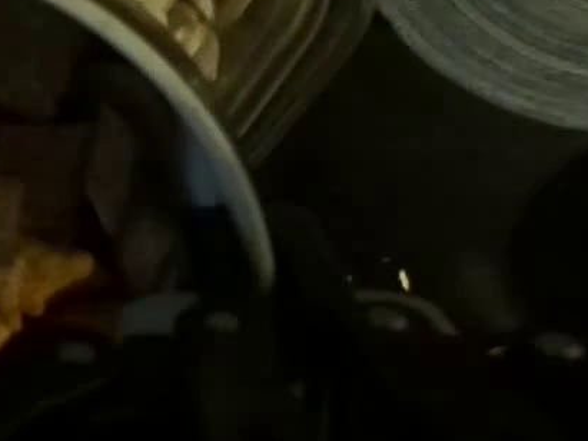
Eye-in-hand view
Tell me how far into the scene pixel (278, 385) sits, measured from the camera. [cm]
Looking through the camera, pixel (278, 385) is about 11.2 cm away.
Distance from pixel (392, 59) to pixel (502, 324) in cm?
Measured point to point, pixel (502, 324) and pixel (392, 59) are 10.1 cm apart.
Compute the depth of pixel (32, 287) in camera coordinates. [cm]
The estimated depth of pixel (32, 287) from the camera is 18.0 cm.
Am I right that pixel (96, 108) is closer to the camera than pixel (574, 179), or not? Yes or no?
yes
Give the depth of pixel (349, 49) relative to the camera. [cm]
Pixel (349, 49) is at a depth of 22.8 cm.
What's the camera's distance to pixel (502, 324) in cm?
The depth of pixel (502, 324) is 35.9 cm.
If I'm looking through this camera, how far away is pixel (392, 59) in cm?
The estimated depth of pixel (392, 59) from the camera is 30.6 cm.
